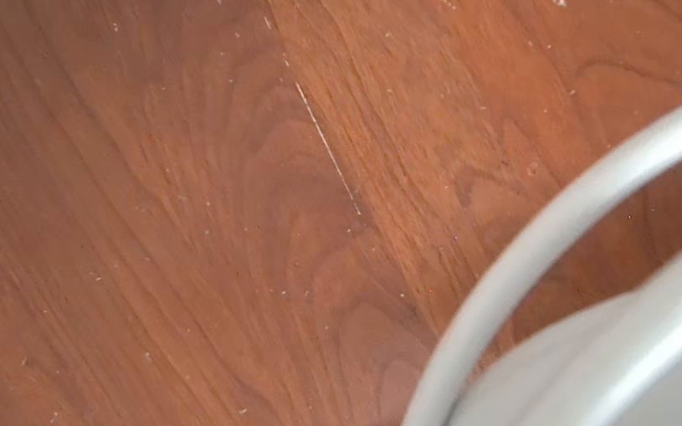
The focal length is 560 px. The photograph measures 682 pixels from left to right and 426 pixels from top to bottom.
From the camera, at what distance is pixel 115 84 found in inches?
8.96

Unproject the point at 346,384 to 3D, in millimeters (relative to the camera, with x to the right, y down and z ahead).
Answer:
(4, 66, 230)

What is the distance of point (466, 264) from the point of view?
8.74 inches

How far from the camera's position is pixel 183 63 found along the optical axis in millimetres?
225

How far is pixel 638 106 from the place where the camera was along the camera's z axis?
0.211 meters

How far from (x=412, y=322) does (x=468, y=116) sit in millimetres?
80

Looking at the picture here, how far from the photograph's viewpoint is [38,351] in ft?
0.786

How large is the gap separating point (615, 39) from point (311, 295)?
0.499ft

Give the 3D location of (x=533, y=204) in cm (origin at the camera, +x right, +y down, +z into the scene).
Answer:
(7.8, -0.3, 21.8)

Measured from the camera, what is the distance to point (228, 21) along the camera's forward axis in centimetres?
22.2

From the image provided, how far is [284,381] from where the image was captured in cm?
23.2

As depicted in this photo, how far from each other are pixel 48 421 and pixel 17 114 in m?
0.114

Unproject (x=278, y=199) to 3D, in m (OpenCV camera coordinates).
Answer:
(-0.023, -0.004, 0.226)

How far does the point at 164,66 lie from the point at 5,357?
0.125 metres

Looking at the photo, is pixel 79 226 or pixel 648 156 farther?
pixel 79 226

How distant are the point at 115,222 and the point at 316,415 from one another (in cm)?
10.7

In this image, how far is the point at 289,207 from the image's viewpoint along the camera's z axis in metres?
0.226

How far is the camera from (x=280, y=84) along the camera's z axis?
8.75 inches

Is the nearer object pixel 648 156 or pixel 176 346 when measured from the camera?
pixel 648 156

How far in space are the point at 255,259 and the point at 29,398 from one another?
105mm
